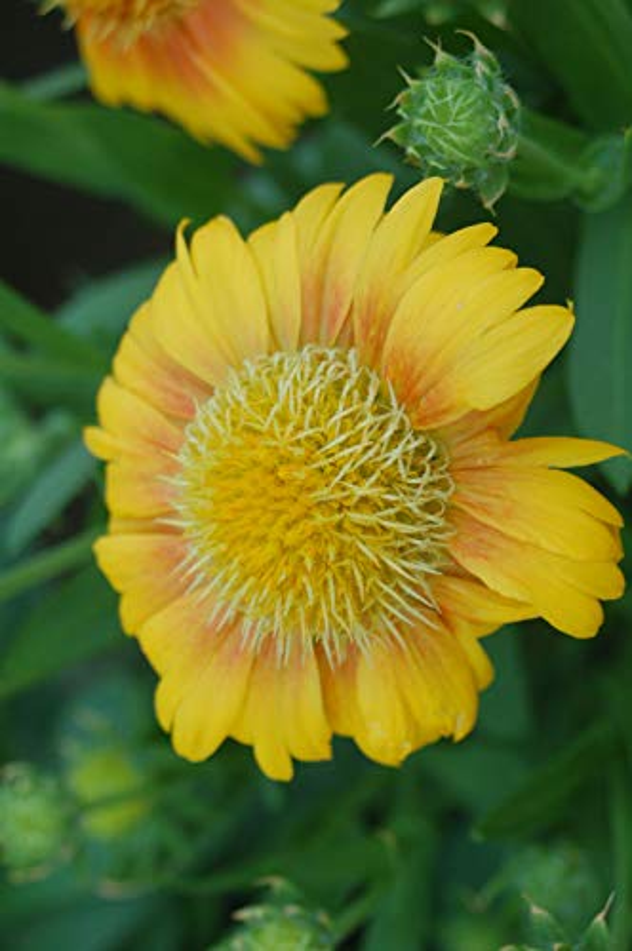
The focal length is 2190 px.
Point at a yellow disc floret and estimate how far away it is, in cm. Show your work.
Location: (313, 503)
Endpoints: (267, 358), (358, 643)
Size in the image = √((358 − 267)² + (643 − 358)²) = 299 px
Real size ≈ 3.7 cm
Distance = focal length × real size ÷ size in the image = 2190 × 3.7 ÷ 299 = 27.1 cm
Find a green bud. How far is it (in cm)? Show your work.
Location: (461, 122)
Endpoints: (442, 50), (486, 206)
Size in the image = √((486 − 442)² + (206 − 50)²) = 162 px
Real size ≈ 1.9 cm
Distance = focal length × real size ÷ size in the image = 2190 × 1.9 ÷ 162 = 25.7 cm
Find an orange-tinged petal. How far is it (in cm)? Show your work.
Location: (393, 263)
Endpoints: (358, 350), (427, 179)
Size in the image = √((427 − 358)² + (350 − 179)²) = 184 px
Real size ≈ 2.2 cm
Distance = focal length × real size ÷ size in the image = 2190 × 2.2 ÷ 184 = 26.2 cm
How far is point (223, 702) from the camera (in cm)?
27.4
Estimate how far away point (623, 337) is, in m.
0.30
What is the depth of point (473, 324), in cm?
24.9
